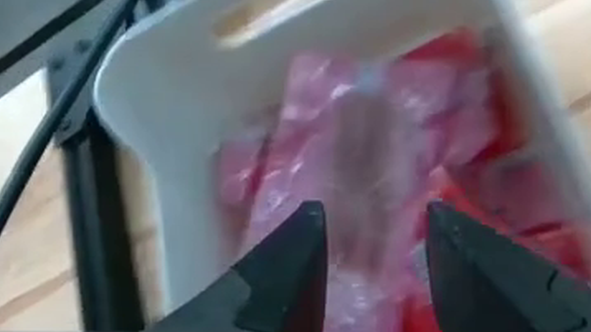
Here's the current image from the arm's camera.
The lateral correction needed for the flat red packets at pixel (x=472, y=159) is to the right.
Looking down the gripper's axis, the fingertips are behind the flat red packets at pixel (x=472, y=159) by 3.2in.
